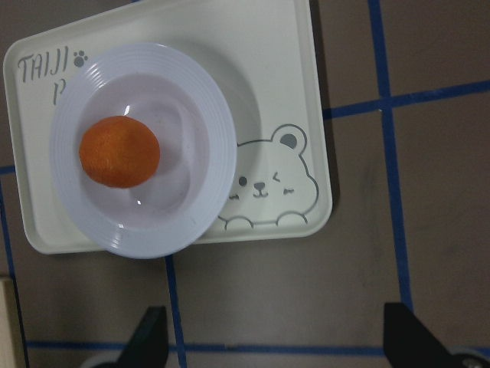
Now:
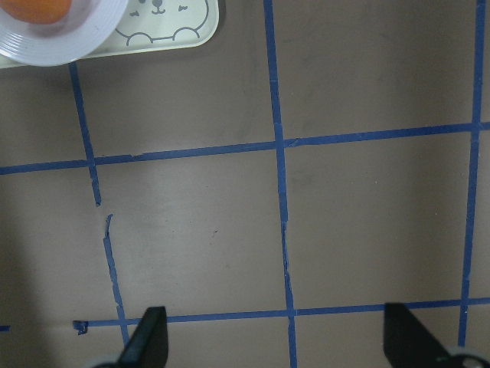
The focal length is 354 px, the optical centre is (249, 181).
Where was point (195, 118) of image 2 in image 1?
[303, 313]
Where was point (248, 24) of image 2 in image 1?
[368, 208]
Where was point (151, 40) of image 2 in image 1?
[252, 224]
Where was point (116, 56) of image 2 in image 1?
[215, 240]
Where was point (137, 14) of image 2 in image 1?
[237, 197]
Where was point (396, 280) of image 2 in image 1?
out of view
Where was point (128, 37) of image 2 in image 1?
[226, 221]
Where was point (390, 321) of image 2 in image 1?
on the gripper
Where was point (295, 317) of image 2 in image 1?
out of view
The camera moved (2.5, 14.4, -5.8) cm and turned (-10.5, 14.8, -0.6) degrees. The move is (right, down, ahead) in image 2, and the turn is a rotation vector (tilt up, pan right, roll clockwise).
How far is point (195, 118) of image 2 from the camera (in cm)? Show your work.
Match in image 1: (303, 313)
Lens distortion: small
Without the rotation = (303, 313) rotated by (10.5, -14.8, 0.6) degrees = (209, 242)
Shift in y = 242 - 118 = 124 px
Pixels from centre = 242 - 181 = 61 px
Depth = (focal length * move down - pixels from centre * move ahead) / shift = (354 * 14.4 - 61 * (-5.8)) / 124 = (5097.6 - (-353.8)) / 124 = 5451.4 / 124 = 44.0 cm
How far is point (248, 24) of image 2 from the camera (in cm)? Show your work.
Match in image 1: (368, 208)
Lens distortion: small
Without the rotation = (368, 208) rotated by (10.5, -14.8, 0.6) degrees = (272, 144)
Shift in y = 144 - 24 = 120 px
Pixels from centre = 144 - 181 = -37 px
Depth = (focal length * move down - pixels from centre * move ahead) / shift = (354 * 14.4 - (-37) * (-5.8)) / 120 = (5097.6 - 214.6) / 120 = 4883 / 120 = 40.7 cm
